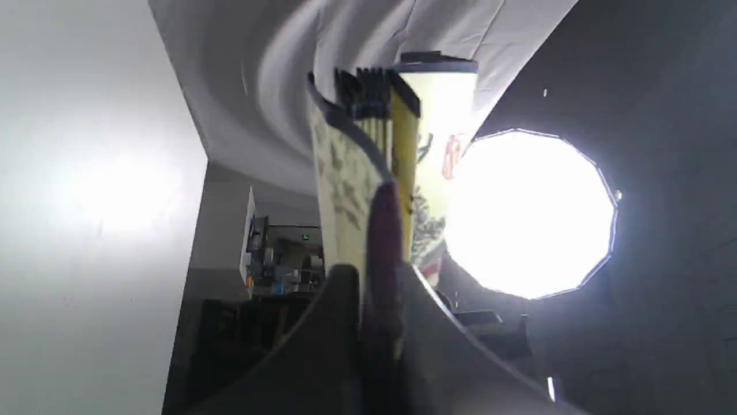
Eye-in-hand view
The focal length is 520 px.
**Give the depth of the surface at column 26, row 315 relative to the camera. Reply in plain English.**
In this image, the depth of the surface at column 26, row 315 is roughly 0.31 m.

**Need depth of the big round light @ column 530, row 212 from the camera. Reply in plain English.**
Looking through the camera, the big round light @ column 530, row 212 is about 2.96 m away.

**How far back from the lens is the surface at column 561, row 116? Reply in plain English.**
From the lens, the surface at column 561, row 116 is about 4.69 m away.

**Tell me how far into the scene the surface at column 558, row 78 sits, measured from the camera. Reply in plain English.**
The estimated depth of the surface at column 558, row 78 from the camera is 4.61 m.

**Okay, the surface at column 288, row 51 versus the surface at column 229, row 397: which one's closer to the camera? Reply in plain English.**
Between the surface at column 288, row 51 and the surface at column 229, row 397, the lens is nearest to the surface at column 229, row 397.

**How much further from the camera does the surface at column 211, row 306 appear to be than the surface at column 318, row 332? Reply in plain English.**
The range offset of the surface at column 211, row 306 beyond the surface at column 318, row 332 is 3.67 m.

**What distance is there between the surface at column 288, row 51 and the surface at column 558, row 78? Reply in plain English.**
From the surface at column 288, row 51 to the surface at column 558, row 78 it is 3.50 m.

